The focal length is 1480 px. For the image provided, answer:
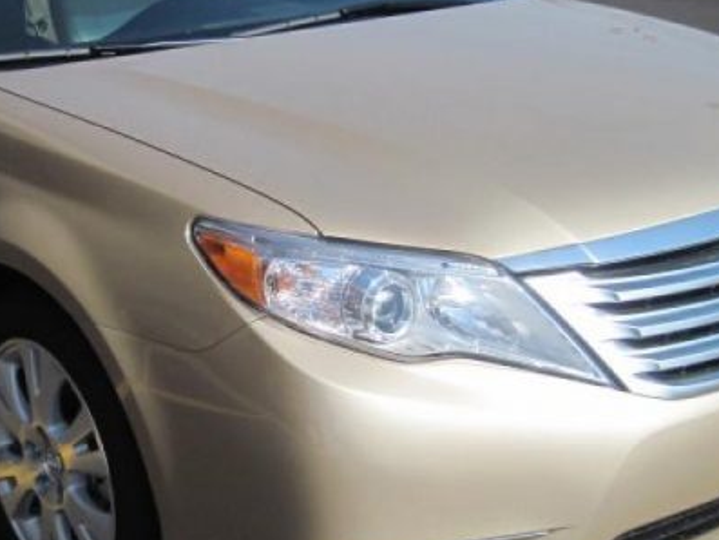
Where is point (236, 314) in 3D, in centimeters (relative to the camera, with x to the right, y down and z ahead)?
(-21, 8, 258)

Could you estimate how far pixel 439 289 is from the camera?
2583mm

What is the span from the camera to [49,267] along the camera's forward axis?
287cm

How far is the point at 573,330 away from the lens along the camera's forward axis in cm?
258

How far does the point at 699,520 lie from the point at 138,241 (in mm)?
1166

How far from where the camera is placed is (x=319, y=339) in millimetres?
2543

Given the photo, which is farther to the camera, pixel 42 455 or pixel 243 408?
pixel 42 455

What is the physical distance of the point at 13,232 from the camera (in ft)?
9.78

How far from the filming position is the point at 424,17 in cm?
384

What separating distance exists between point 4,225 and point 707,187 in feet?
4.56

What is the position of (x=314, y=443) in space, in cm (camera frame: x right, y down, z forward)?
(-8, 29, 250)

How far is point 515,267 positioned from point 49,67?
52.3 inches

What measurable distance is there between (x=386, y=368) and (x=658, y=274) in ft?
1.73

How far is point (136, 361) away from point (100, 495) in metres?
0.40

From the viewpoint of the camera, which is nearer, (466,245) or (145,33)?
(466,245)

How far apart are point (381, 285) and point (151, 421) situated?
0.50 metres

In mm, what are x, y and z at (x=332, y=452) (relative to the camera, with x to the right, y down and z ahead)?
(-46, 305, 2493)

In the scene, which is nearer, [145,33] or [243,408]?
[243,408]

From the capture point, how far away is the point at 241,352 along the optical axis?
2.56 m

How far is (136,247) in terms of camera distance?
274 cm

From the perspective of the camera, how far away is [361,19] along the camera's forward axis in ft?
12.5
